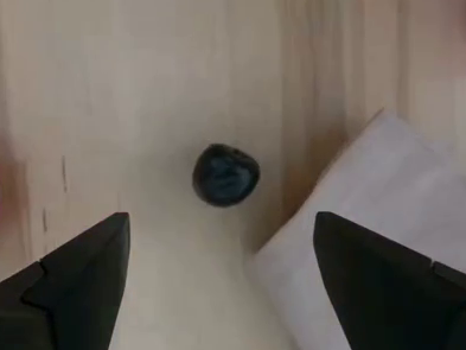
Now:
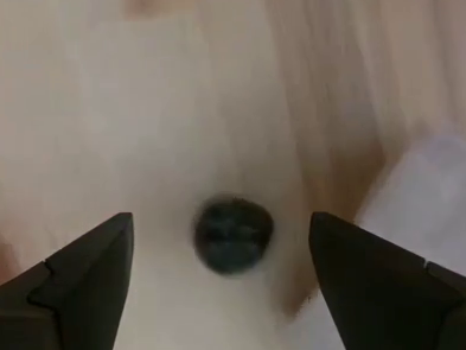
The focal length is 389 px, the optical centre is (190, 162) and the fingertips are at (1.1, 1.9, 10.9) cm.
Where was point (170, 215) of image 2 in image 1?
[172, 155]
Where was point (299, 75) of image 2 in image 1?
[294, 61]
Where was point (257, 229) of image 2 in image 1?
[250, 172]
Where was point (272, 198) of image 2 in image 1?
[257, 151]
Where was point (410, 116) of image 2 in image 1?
[370, 108]
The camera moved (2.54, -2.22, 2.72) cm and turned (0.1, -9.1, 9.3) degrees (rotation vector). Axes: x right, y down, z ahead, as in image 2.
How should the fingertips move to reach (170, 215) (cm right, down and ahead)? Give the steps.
In image 1: (172, 155)
Lens distortion: small
Corrected for the turn = (172, 155) rotated by (-0.1, 9.1, -9.3) degrees = (233, 154)
Shift in x = 233 − 170 = 63 px
Pixels from centre = 233 − 190 = 43 px
Depth = (focal length × move right − pixels from centre × move ahead) / shift = (389 × 2.54 − 43 × 2.72) / 63 = (988.06 − 116.96) / 63 = 871.1 / 63 = 13.8 cm
Right of the camera = (x − centre x) × depth / focal length = (170 − 190) × 13.8 / 389 = -0.7 cm
Down from the camera = (y − centre y) × depth / focal length = (215 − 162) × 13.8 / 389 = 1.9 cm
From the fingertips = (right, down, depth) − fingertips = (-0.7, 1.9, 13.8) − (1.1, 1.9, 10.9) = (-1.8, 0.0, 2.9) cm
Between the fingers? no
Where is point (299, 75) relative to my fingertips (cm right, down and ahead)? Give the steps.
In image 1: (294, 61)
Lens distortion: small
Corrected for the turn = (294, 61) rotated by (-0.1, 9.1, -9.3) degrees = (344, 35)
Shift in x = 344 − 299 = 45 px
Pixels from centre = 344 − 190 = 154 px
Depth = (focal length × move right − pixels from centre × move ahead) / shift = (389 × 2.54 − 154 × 2.72) / 45 = (988.06 − 418.88) / 45 = 569.18 / 45 = 12.6 cm
Right of the camera = (x − centre x) × depth / focal length = (299 − 190) × 12.6 / 389 = 3.5 cm
Down from the camera = (y − centre y) × depth / focal length = (75 − 162) × 12.6 / 389 = -2.8 cm
From the fingertips = (right, down, depth) − fingertips = (3.5, -2.8, 12.6) − (1.1, 1.9, 10.9) = (2.4, -4.7, 1.7) cm
Between the fingers? no
